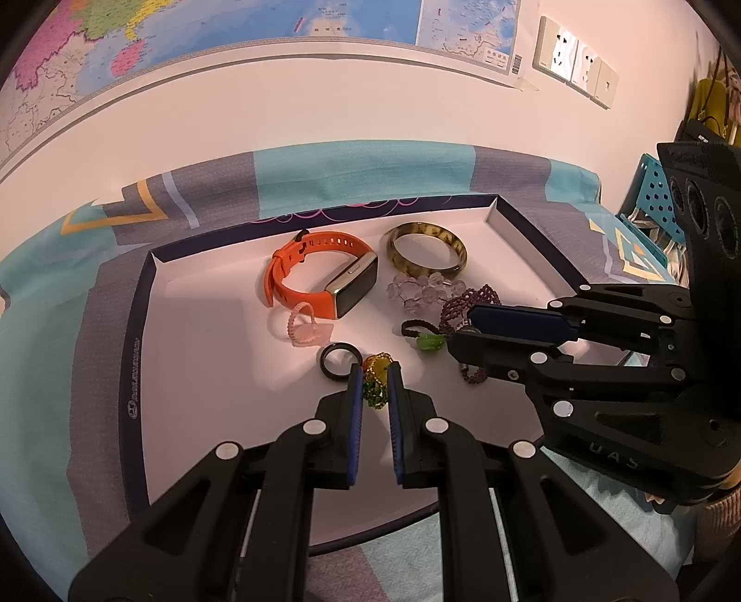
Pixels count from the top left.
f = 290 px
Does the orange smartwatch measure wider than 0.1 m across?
No.
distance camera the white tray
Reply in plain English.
Roughly 0.135 m.
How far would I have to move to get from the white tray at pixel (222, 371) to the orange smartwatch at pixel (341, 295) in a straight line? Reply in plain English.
Approximately 0.078 m.
